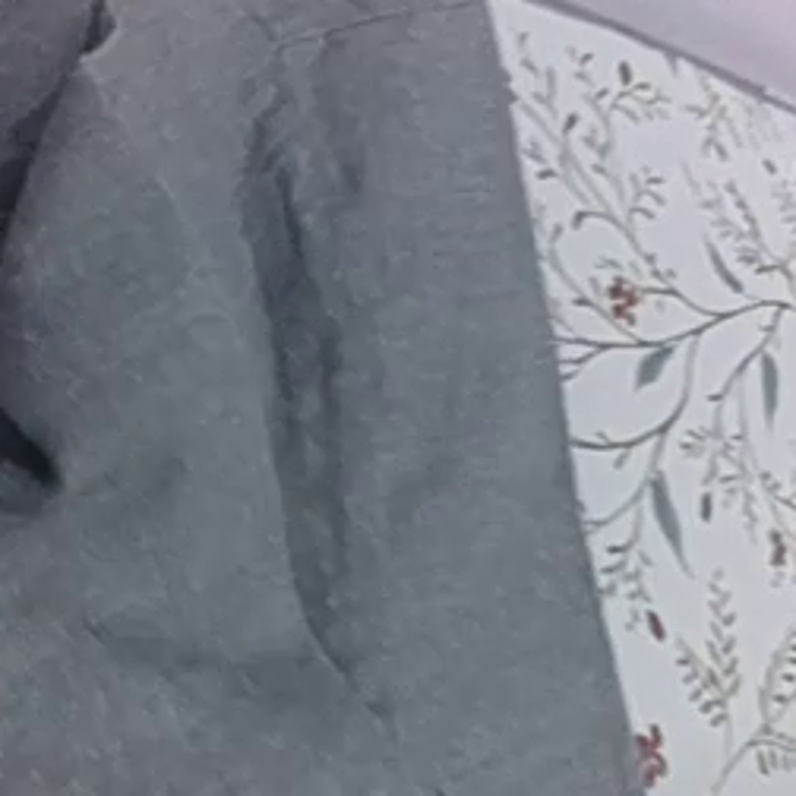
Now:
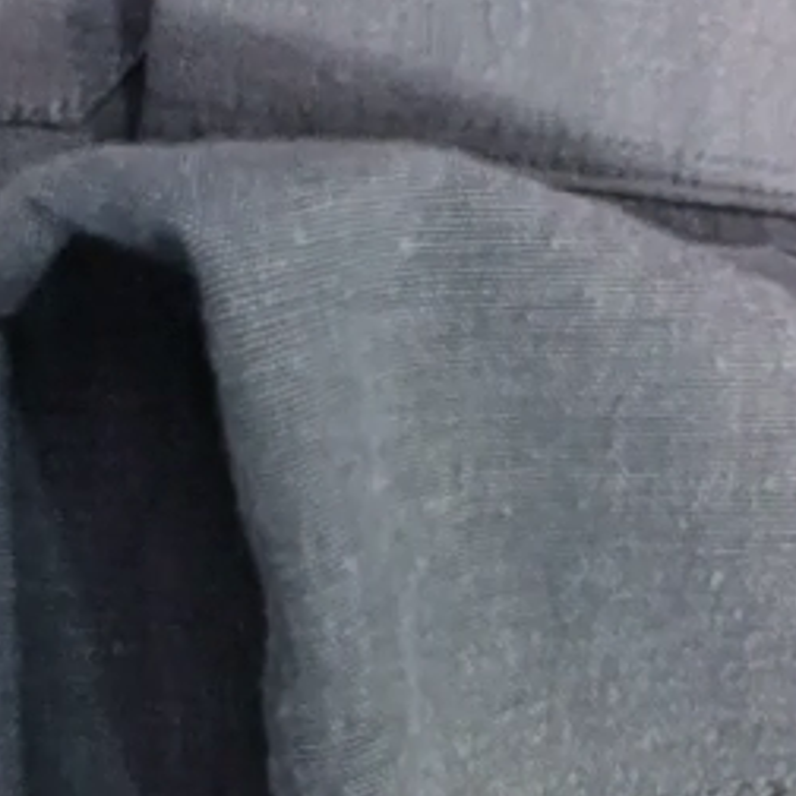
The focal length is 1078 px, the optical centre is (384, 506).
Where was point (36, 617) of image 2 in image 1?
out of view
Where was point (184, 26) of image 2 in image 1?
out of view
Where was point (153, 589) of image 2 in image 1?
out of view
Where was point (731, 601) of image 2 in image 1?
out of view
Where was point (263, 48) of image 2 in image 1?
out of view
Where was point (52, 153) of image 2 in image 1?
out of view
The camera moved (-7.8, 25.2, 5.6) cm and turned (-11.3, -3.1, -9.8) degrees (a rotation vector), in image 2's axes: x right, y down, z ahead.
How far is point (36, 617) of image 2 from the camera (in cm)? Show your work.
Same point in image 1: out of view, so can't triangulate
Depth by eye ≈ 9.2 cm
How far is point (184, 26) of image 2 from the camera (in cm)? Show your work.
Same point in image 1: out of view, so can't triangulate
Depth by eye ≈ 8.7 cm
